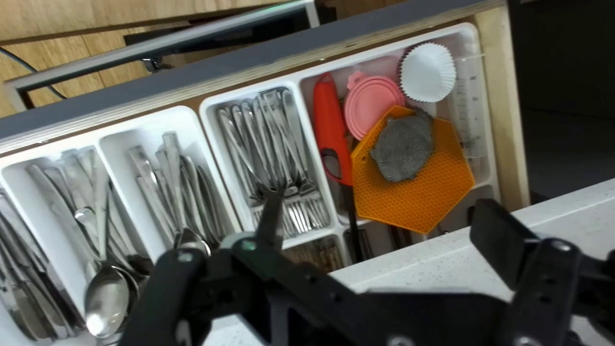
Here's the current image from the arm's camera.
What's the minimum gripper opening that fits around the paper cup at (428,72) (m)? 0.073 metres
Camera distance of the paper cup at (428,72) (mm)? 454 millimetres
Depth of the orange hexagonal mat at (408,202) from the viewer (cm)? 49.4 centimetres
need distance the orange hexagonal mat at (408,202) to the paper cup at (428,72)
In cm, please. 17.5 centimetres
